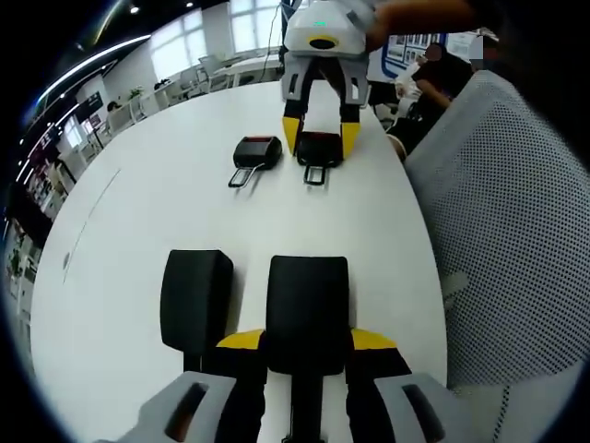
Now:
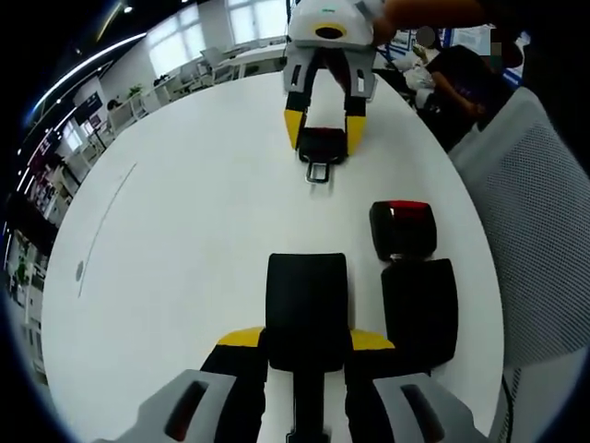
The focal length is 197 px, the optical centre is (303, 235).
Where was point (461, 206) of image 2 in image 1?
[401, 205]
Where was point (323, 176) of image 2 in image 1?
moved
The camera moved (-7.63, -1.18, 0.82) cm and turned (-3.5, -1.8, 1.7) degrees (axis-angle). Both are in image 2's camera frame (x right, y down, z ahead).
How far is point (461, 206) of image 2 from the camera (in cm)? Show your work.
Match in image 1: (401, 205)
Lens distortion: too large to triangulate
Depth by eye ≈ 17.3 cm
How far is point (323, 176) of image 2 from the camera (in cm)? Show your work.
Match in image 1: it moved, so can't triangulate
Depth by eye ≈ 19.6 cm
